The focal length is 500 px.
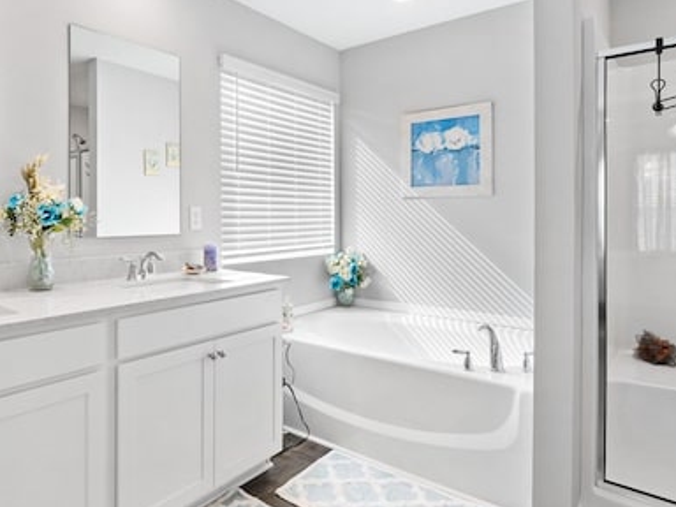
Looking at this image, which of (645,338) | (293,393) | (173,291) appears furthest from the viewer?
(293,393)

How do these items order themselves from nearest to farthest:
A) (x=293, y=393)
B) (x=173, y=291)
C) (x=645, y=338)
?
(x=173, y=291) < (x=645, y=338) < (x=293, y=393)

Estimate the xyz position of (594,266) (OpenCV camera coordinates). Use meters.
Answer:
(0.97, 0.04, 2.18)

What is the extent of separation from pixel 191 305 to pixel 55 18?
1.35m

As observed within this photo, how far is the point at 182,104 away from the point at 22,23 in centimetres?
86

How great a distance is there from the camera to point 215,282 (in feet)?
7.29

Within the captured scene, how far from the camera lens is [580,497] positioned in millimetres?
2203

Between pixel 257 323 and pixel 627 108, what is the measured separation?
179 cm

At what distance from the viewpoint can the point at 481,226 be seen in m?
3.41

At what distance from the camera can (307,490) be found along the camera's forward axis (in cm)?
229

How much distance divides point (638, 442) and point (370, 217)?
2030 mm

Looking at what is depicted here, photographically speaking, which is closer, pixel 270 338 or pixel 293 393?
pixel 270 338

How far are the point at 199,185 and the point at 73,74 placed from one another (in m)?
0.87

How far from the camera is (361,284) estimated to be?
148 inches

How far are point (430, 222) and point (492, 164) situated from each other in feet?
1.77

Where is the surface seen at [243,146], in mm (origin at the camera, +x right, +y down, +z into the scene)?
(-590, -659, 2985)

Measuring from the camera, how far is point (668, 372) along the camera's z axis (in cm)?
235

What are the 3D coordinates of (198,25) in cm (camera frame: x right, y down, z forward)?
(-77, -125, 255)

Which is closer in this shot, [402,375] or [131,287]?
[131,287]

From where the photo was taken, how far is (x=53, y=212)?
5.74ft

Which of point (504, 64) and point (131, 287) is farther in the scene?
point (504, 64)

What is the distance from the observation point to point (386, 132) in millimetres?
3682

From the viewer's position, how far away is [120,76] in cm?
216
